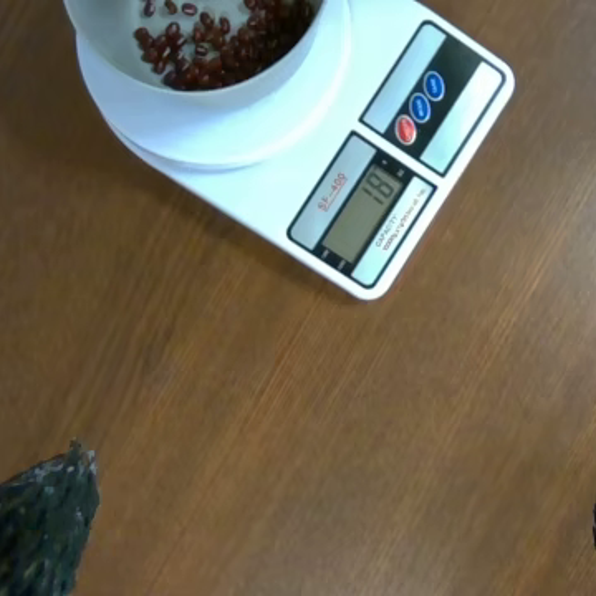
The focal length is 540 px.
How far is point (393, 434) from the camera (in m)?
0.302
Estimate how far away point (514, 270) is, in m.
0.306
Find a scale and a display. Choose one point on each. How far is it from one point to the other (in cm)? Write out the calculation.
Scale: pixel (330, 164), depth ≈ 28.9 cm
Display: pixel (378, 191), depth ≈ 29.1 cm
Gap in the image plane ≈ 2.9 cm
Depth gap = 29.1 - 28.9 = 0.2 cm
Total distance = √(gap in the image plane² + depth gap²) = √(2.9² + 0.2²) = 2.9 cm
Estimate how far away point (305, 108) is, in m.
0.280
